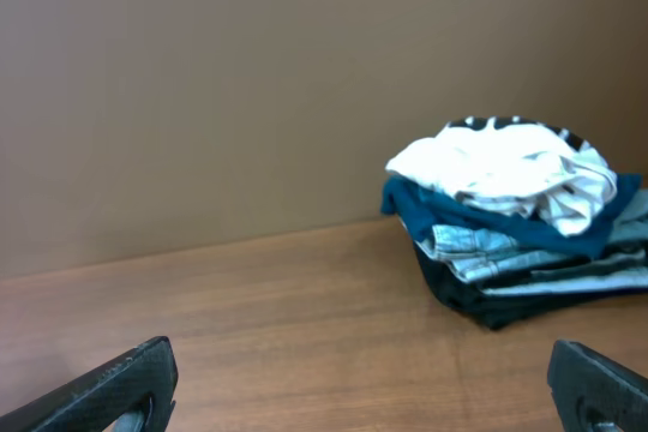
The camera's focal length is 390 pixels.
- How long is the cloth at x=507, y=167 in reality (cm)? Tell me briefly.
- It comes to about 20.6 centimetres.
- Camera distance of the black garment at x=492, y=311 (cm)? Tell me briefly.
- 38.5 centimetres, roughly.
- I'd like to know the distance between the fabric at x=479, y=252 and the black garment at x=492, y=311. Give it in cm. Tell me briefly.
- Best guess: 6.1 centimetres.
